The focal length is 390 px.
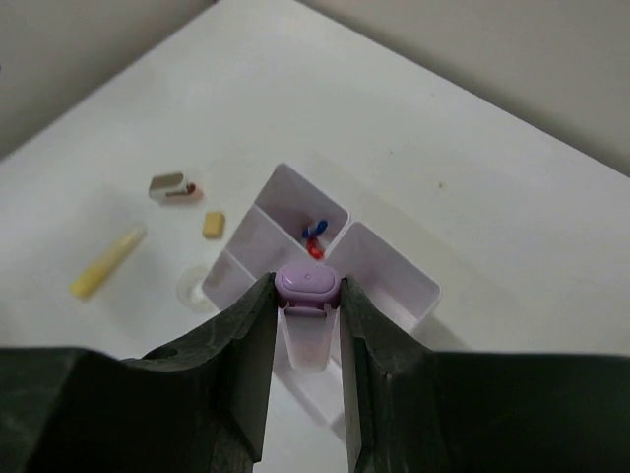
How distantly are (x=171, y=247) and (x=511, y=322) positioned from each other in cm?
41.8

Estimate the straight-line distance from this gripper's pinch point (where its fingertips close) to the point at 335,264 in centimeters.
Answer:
20.6

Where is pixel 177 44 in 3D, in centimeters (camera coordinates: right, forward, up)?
(-26.6, 69.7, 34.3)

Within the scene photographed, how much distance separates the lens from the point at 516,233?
442 mm

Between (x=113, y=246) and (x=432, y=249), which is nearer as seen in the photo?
(x=432, y=249)

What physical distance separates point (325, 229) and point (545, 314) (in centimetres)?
24.8

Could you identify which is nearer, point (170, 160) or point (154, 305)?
point (154, 305)

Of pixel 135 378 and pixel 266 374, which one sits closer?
pixel 135 378

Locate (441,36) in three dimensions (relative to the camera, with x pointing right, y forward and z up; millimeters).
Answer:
(159, 519, 266)

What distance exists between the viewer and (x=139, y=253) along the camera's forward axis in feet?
1.686

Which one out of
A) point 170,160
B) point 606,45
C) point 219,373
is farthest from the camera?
point 170,160

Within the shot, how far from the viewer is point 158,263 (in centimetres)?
50.2

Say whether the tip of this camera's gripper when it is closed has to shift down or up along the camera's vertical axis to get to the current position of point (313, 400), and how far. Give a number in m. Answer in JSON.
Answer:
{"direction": "down", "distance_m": 0.153}

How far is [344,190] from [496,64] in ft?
0.820

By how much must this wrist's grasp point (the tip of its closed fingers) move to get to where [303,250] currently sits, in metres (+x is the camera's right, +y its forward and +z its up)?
(-0.012, 0.203, 0.004)

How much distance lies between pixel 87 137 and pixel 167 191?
9.55 inches

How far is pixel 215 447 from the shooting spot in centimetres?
6.8

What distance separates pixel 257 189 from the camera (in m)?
0.528

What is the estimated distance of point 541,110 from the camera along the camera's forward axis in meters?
0.484

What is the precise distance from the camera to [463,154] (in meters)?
0.499

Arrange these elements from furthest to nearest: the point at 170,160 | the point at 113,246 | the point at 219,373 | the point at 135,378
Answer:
the point at 170,160
the point at 113,246
the point at 219,373
the point at 135,378

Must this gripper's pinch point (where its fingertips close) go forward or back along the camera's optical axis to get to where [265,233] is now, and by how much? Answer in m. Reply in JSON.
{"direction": "forward", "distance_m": 0.264}

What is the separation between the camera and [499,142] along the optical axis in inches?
19.58

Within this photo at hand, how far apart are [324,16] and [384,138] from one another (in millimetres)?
293

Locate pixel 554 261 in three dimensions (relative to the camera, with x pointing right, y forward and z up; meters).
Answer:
(0.253, 0.420, -0.031)

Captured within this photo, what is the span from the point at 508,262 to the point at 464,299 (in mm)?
67

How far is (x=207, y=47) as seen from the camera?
680mm
